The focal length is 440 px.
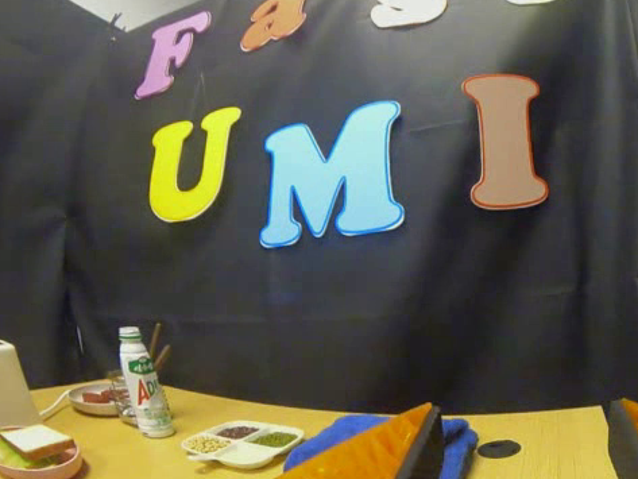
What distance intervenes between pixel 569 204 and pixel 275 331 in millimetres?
673

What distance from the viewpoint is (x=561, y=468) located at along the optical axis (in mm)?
374

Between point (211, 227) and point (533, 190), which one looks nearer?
point (533, 190)

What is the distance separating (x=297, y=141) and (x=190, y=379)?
70.2 centimetres

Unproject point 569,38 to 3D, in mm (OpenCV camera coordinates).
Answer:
(496, -520, 759)

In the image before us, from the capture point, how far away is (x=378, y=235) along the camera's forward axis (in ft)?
2.847

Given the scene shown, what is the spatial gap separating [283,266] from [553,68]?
74.7 centimetres

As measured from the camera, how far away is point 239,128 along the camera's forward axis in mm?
1102

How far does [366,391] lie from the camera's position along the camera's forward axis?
833mm

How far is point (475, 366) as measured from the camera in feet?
2.452

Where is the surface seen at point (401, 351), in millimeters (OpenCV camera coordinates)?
(146, 243, 813)

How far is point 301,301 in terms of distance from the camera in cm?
92.5

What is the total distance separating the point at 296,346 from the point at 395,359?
0.724 ft

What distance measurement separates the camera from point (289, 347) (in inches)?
36.36

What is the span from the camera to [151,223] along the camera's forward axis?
118.5 centimetres

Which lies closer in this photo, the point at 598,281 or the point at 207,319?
the point at 598,281

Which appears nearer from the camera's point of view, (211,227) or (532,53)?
(532,53)

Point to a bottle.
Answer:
[143,385]
